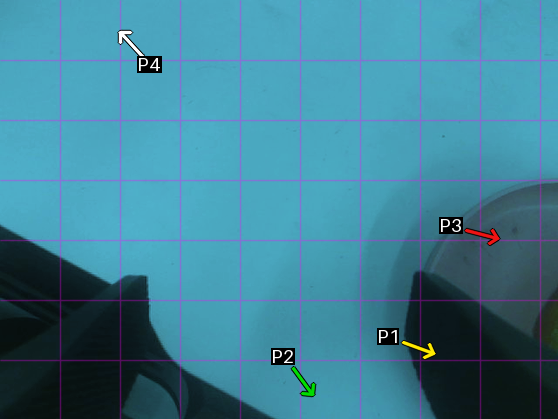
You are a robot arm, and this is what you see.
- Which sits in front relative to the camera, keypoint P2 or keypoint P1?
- Keypoint P1.
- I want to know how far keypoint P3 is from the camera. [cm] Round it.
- 30 cm.
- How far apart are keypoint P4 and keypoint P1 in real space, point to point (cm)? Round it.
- 29 cm.
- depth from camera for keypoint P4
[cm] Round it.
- 31 cm.
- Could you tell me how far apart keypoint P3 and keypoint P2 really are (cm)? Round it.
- 16 cm.
